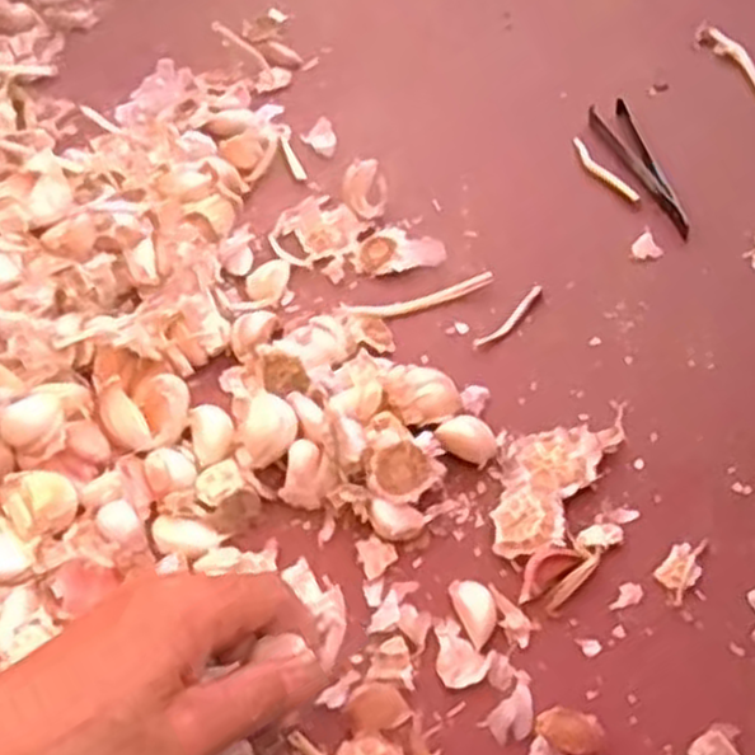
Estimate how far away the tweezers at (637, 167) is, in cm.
55.2
